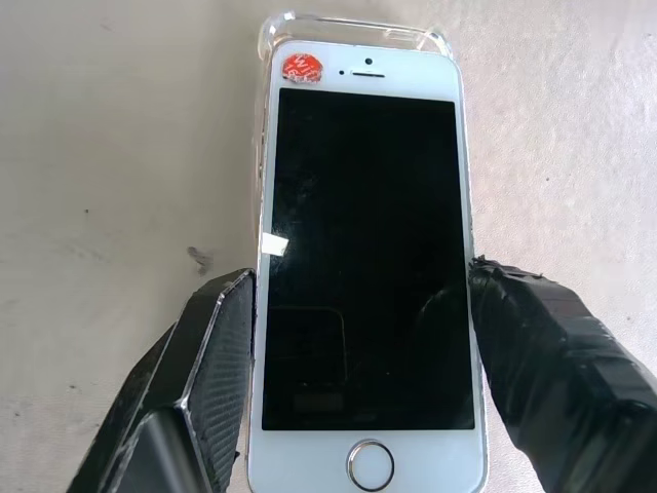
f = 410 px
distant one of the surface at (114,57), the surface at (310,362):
surface at (114,57)
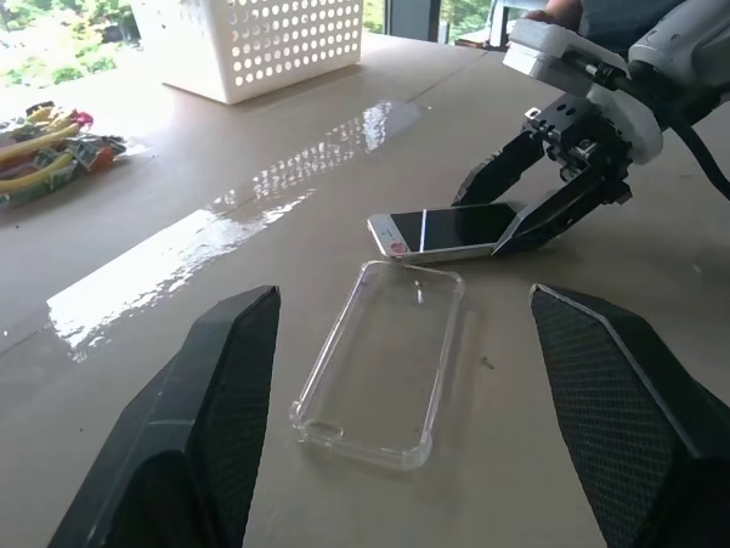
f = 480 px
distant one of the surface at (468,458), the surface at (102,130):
surface at (102,130)
